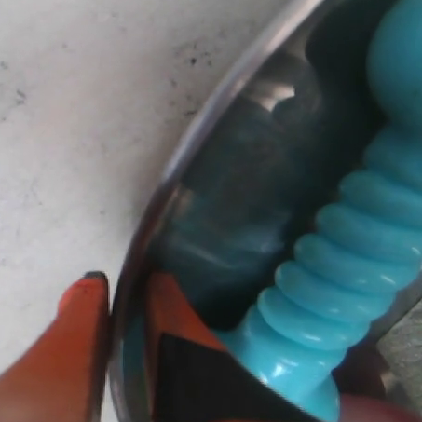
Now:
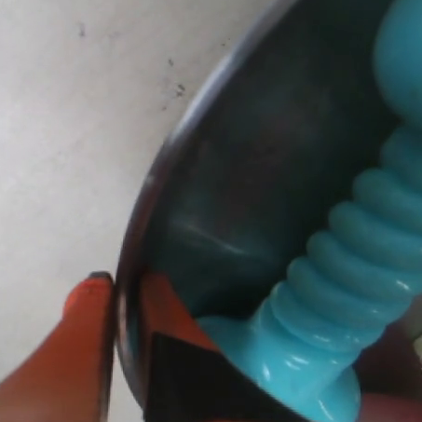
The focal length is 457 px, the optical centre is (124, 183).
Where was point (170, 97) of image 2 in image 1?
[11, 104]
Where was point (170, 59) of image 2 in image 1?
[3, 59]
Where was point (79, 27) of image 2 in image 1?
out of view
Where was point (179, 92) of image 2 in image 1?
[20, 99]
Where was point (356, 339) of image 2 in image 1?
moved
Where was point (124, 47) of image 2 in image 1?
out of view
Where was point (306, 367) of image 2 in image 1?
moved
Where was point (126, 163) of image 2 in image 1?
out of view
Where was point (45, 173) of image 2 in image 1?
out of view
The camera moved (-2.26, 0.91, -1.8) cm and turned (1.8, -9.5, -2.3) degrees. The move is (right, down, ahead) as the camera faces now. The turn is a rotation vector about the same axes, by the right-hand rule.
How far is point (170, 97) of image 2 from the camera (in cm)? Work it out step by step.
In image 1: (11, 104)
Lens distortion: small
With the camera's turn undone = (11, 104) rotated by (-1.8, 9.5, 2.3) degrees = (92, 118)
Disparity in x = 92 - 170 = -78 px
Pixels from centre = 92 - 124 = -32 px
Depth = (focal length * move right - pixels from centre * move ahead) / disparity = (457 * (-2.26) - (-32) * (-1.8)) / (-78) = (-1032.82 - 57.6) / (-78) = -1090.42 / (-78) = 14.0 cm
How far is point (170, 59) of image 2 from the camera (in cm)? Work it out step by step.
In image 1: (3, 59)
Lens distortion: small
With the camera's turn undone = (3, 59) rotated by (-1.8, 9.5, 2.3) degrees = (87, 74)
Disparity in x = 87 - 170 = -83 px
Pixels from centre = 87 - 124 = -37 px
Depth = (focal length * move right - pixels from centre * move ahead) / disparity = (457 * (-2.26) - (-37) * (-1.8)) / (-83) = (-1032.82 - 66.6) / (-83) = -1099.42 / (-83) = 13.2 cm
